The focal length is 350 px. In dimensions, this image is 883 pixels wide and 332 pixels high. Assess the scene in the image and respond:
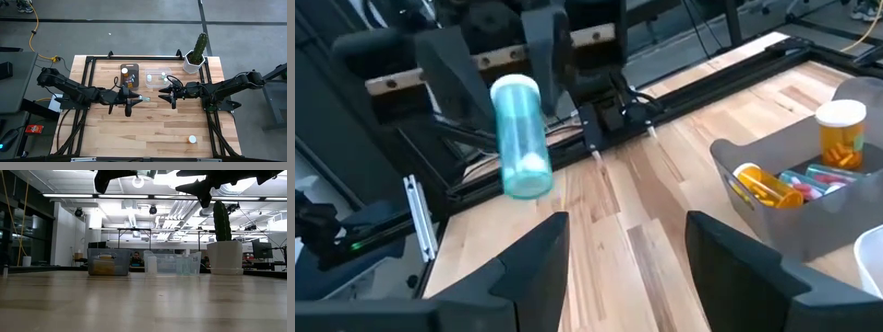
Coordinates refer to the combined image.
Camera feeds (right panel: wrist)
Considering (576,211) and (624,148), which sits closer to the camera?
(576,211)

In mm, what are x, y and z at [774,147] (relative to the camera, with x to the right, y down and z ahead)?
(221, -22, 411)

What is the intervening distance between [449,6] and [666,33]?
145.44 inches

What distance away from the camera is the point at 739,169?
396 millimetres

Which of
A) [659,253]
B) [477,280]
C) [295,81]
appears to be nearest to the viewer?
[477,280]

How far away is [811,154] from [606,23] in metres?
0.334

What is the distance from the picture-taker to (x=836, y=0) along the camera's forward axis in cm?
285.4

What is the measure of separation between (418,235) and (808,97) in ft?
2.225

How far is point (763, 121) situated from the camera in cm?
53.3

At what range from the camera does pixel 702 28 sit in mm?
3446

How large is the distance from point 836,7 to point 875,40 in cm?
79.8

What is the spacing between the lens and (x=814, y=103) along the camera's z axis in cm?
51.4

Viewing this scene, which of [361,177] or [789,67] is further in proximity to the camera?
[361,177]

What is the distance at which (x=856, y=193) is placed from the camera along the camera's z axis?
28.2 centimetres

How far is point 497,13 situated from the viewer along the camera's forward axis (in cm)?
20.9

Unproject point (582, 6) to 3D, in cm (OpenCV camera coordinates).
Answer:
(-0.4, -10.3, 22.7)

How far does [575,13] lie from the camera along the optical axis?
23.0cm
